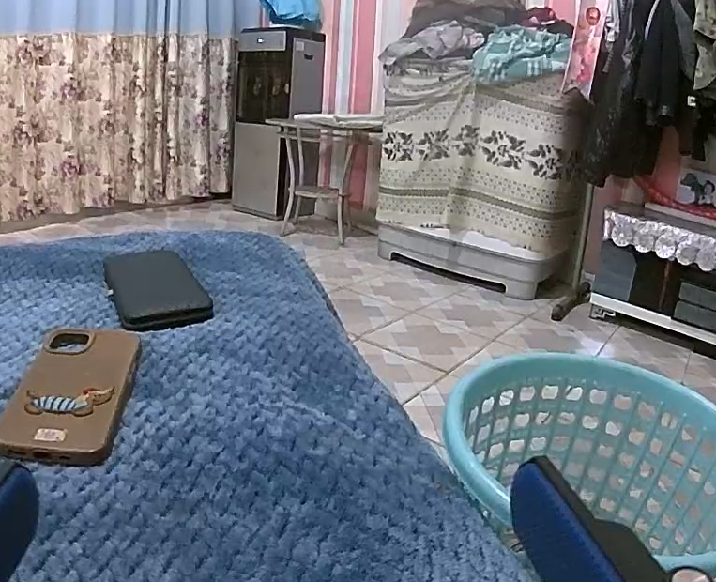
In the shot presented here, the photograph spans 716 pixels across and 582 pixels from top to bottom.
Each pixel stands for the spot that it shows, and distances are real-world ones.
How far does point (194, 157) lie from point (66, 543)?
10.214 ft

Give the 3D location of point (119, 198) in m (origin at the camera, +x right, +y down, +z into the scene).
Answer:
(-1.252, -0.496, 2.859)

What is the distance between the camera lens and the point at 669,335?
195.1 cm

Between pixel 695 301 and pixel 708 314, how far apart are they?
0.218 feet

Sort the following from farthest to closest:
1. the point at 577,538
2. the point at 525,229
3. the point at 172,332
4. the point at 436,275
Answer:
the point at 436,275
the point at 525,229
the point at 172,332
the point at 577,538

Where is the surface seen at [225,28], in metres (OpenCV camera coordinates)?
(-0.717, -1.504, 3.006)

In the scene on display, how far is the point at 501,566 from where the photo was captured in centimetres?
25.6

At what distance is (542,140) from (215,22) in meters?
1.991

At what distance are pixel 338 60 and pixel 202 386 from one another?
2908 mm

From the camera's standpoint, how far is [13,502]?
0.274 feet

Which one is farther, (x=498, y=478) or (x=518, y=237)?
(x=518, y=237)

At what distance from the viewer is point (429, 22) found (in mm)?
2138

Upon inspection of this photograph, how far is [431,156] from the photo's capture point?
2240mm

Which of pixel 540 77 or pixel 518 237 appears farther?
pixel 518 237

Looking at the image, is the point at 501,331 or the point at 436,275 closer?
the point at 501,331

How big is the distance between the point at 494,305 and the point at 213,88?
201.3cm

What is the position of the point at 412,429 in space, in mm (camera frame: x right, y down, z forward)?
(37, 90, 372)

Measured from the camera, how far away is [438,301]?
2073 millimetres

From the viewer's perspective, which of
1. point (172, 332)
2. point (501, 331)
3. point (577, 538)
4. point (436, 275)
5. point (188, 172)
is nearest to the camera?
point (577, 538)

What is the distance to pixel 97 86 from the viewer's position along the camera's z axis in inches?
100.51

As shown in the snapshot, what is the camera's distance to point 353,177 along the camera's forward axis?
291.8 cm

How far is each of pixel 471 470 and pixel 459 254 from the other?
6.585 feet

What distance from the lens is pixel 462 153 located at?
2.162 m
